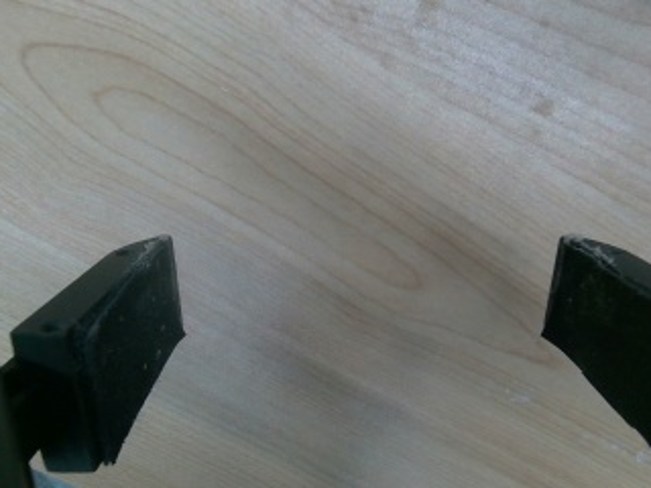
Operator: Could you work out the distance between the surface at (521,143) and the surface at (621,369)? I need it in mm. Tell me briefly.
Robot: The straight-line distance between the surface at (521,143) and the surface at (621,369) is 64 millimeters.
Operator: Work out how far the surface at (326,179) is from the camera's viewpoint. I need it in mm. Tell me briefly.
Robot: The surface at (326,179) has a depth from the camera of 123 millimeters.
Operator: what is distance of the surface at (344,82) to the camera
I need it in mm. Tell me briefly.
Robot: The range from the camera to the surface at (344,82) is 116 millimeters.
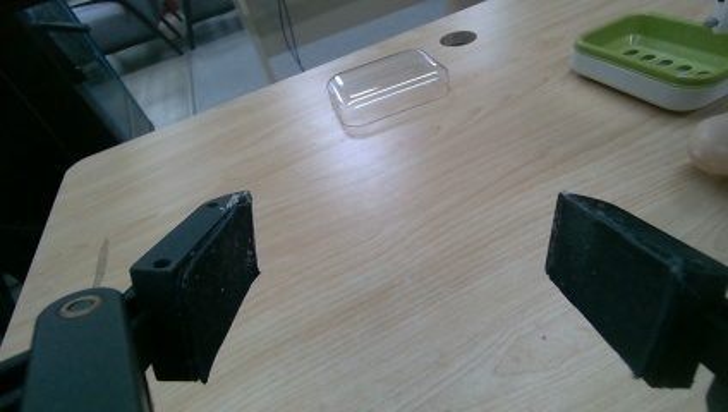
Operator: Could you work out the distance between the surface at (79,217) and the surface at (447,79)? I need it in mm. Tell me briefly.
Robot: The straight-line distance between the surface at (79,217) and the surface at (447,79) is 431 millimeters.
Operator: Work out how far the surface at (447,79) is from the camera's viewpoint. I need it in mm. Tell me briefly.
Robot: The surface at (447,79) has a depth from the camera of 414 millimeters.
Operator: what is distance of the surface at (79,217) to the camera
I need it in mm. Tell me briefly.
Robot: The range from the camera to the surface at (79,217) is 401 millimeters.
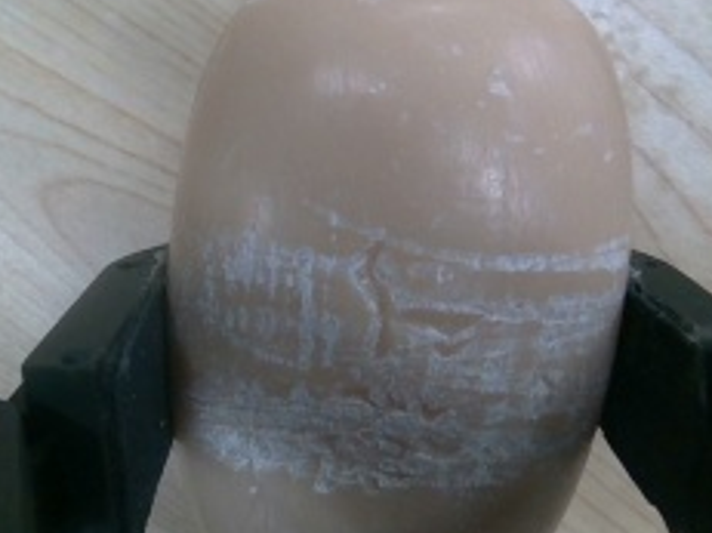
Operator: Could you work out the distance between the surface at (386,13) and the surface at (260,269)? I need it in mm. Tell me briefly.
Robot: The straight-line distance between the surface at (386,13) and the surface at (260,269) is 30 millimeters.
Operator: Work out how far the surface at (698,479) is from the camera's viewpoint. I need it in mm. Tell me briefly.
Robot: The surface at (698,479) has a depth from the camera of 73 millimeters.
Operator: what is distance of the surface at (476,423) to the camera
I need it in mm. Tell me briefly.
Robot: The range from the camera to the surface at (476,423) is 73 millimeters.
